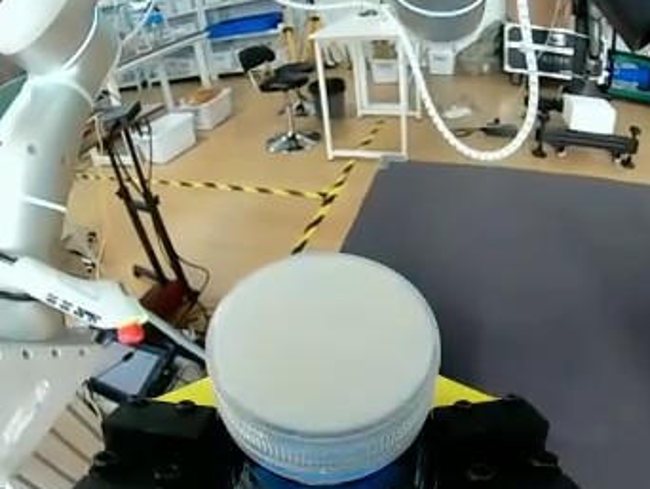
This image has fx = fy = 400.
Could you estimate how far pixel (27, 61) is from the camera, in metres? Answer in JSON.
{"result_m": 0.336}
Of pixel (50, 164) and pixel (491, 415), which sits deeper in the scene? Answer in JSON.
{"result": "pixel (50, 164)"}
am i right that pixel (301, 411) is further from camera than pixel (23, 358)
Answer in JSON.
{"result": false}
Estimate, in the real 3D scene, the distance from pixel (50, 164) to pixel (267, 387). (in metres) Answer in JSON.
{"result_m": 0.427}
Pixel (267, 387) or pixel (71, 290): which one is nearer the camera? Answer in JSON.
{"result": "pixel (267, 387)"}
